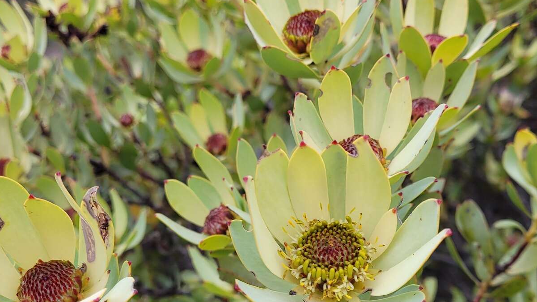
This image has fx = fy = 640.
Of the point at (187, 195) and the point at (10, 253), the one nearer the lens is the point at (10, 253).
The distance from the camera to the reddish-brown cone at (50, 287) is 0.162 metres.
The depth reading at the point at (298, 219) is 0.171 metres.
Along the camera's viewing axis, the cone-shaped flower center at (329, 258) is 0.162 metres out.
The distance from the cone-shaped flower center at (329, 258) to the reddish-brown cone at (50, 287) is 0.071 metres.
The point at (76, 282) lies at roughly 0.166 metres from the camera.
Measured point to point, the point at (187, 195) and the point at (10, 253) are 0.061 metres apart.
